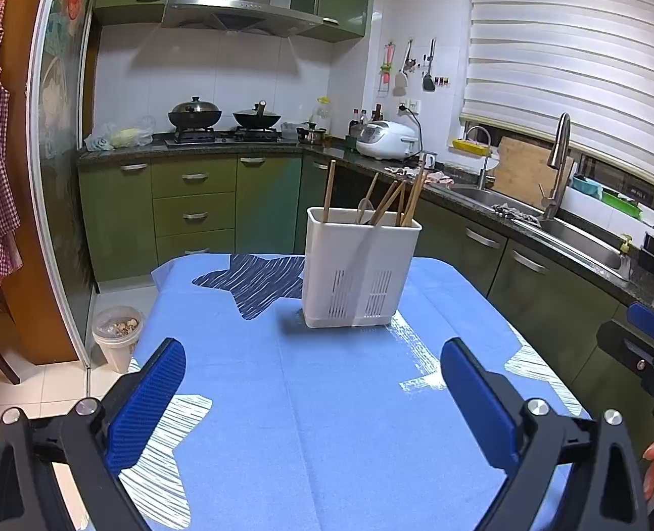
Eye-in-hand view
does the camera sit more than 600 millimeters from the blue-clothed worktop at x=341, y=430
nope
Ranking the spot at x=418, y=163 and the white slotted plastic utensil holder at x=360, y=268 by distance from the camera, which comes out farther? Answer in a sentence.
Checking the spot at x=418, y=163 against the white slotted plastic utensil holder at x=360, y=268, the farther from the camera turns out to be the spot at x=418, y=163.
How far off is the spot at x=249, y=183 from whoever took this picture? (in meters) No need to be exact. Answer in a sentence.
The camera sees the spot at x=249, y=183 at a depth of 1.67 meters.
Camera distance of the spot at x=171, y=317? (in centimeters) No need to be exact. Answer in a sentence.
In this image, the depth of the spot at x=171, y=317 is roughly 41 centimeters.
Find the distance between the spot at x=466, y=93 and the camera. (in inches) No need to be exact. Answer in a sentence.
The spot at x=466, y=93 appears at a camera distance of 56 inches.
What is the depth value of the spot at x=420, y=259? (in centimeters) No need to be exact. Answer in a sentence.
The z-distance from the camera to the spot at x=420, y=259 is 70 centimeters.
